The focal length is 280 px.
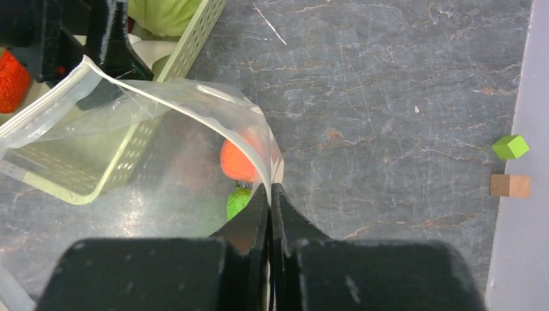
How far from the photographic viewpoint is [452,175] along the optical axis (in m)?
0.39

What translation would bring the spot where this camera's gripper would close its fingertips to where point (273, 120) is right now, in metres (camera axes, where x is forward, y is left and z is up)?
(0.213, -0.002, 0.063)

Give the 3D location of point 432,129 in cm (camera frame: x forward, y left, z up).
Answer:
(38.8, -22.2, 3.7)

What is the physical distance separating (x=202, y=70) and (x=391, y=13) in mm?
273

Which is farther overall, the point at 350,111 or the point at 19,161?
the point at 350,111

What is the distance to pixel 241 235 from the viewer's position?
0.263 ft

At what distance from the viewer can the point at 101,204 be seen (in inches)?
13.22

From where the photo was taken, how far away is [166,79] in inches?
10.87

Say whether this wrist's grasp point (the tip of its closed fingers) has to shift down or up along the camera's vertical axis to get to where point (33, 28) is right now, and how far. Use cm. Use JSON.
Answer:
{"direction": "up", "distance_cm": 10.4}

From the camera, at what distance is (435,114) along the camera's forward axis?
38.9 cm

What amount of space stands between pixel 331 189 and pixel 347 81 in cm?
14.7

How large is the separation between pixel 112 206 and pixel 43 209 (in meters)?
0.08

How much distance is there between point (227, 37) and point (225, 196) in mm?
204

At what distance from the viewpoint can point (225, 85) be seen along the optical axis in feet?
1.15

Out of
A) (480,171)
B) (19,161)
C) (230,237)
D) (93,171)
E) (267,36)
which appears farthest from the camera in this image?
(480,171)

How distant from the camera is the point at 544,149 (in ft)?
1.27

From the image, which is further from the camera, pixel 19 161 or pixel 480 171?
pixel 480 171

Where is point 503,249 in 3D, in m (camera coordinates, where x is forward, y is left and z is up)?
(0.390, -0.324, -0.131)

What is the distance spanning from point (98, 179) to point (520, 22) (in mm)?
617

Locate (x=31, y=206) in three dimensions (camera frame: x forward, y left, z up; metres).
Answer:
(0.327, 0.285, -0.059)

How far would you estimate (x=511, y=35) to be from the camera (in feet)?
1.34

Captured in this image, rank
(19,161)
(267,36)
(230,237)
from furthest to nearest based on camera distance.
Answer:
(267,36) → (19,161) → (230,237)

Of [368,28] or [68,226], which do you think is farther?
[368,28]

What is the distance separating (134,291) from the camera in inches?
1.20

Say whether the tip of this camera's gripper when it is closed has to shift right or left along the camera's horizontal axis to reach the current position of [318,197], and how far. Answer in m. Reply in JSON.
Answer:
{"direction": "right", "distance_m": 0.061}

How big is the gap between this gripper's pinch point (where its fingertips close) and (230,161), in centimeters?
15.9

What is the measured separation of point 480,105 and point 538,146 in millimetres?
98
